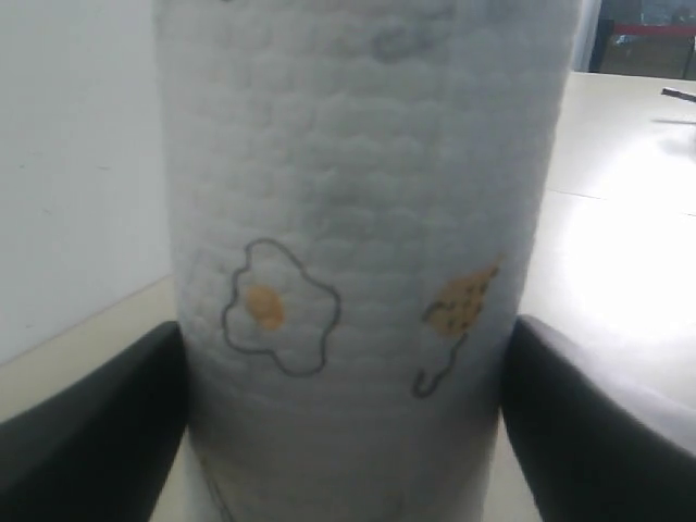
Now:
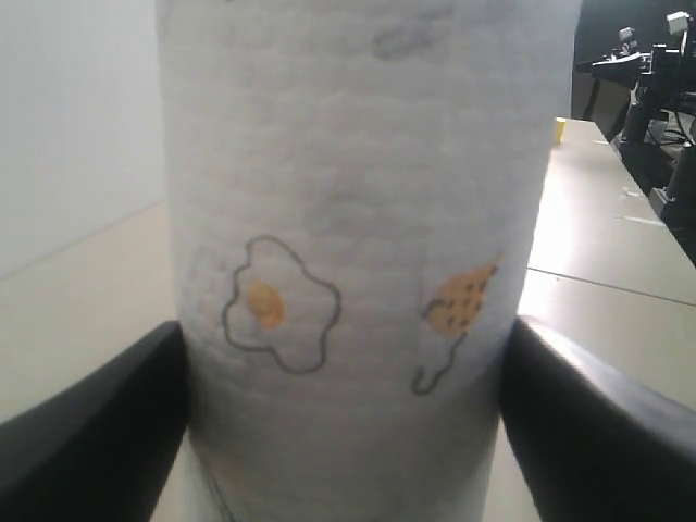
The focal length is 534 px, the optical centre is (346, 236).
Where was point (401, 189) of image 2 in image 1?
moved
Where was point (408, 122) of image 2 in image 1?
moved
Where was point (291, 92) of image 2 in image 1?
moved
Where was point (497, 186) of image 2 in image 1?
moved
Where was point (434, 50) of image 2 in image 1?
moved
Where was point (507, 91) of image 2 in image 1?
moved
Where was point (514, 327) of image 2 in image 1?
on the gripper
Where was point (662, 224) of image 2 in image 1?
out of view
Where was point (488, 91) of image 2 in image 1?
moved
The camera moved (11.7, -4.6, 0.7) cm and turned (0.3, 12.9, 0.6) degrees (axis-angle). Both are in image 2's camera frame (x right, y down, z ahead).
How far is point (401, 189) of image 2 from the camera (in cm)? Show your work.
In image 1: it moved, so can't triangulate
Depth by eye ≈ 7.2 cm
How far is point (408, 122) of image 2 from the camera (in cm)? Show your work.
In image 1: it moved, so can't triangulate
Depth by eye ≈ 6.9 cm
